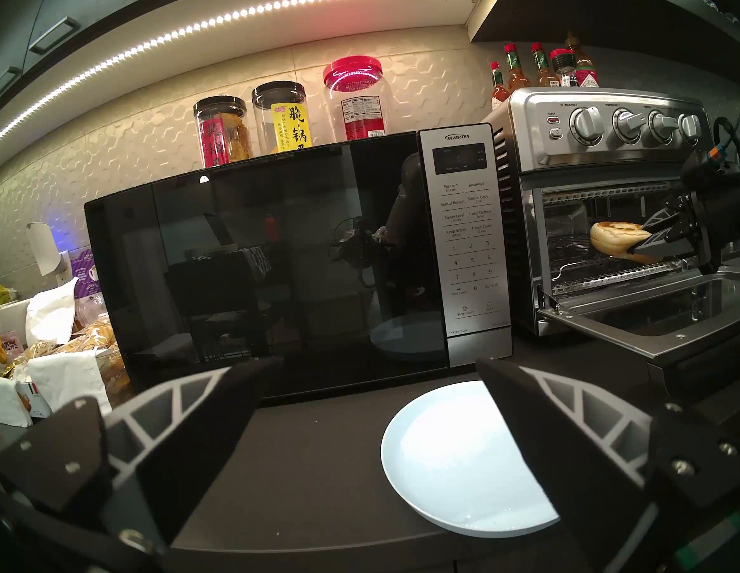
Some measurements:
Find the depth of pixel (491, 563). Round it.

around 20 cm

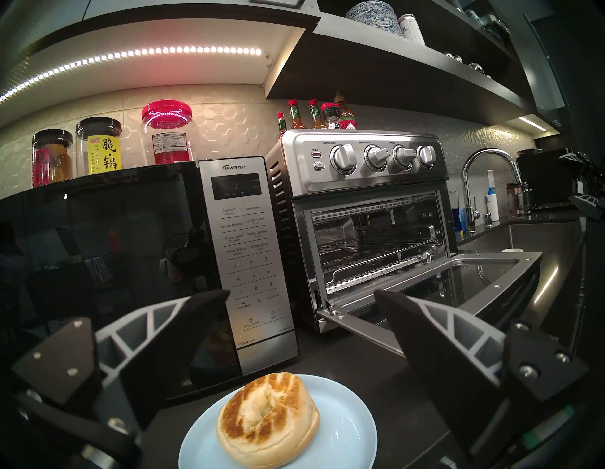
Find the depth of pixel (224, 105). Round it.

around 66 cm

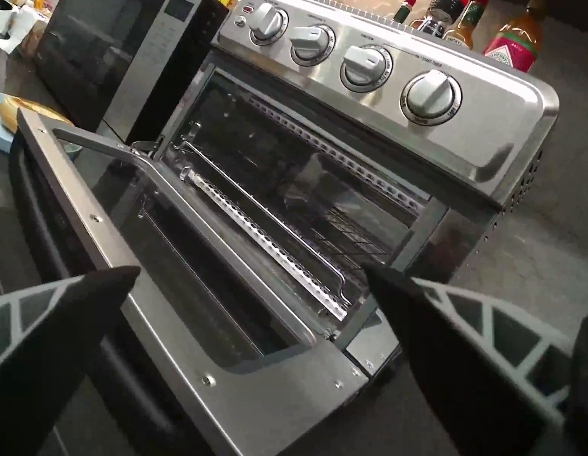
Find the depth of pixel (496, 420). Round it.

around 7 cm

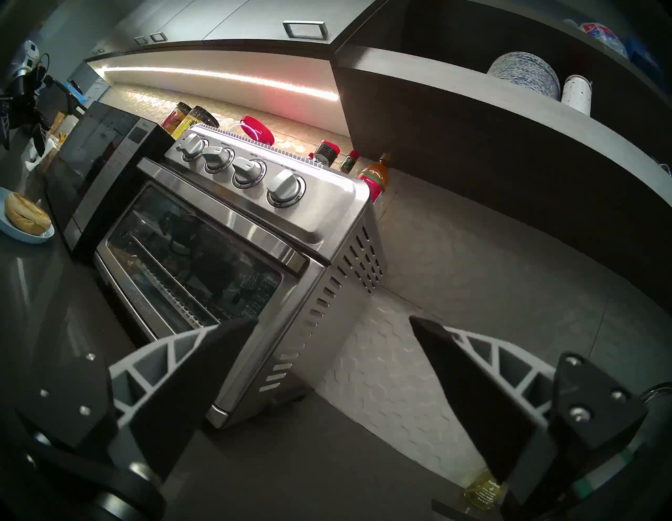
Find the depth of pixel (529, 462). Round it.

around 5 cm

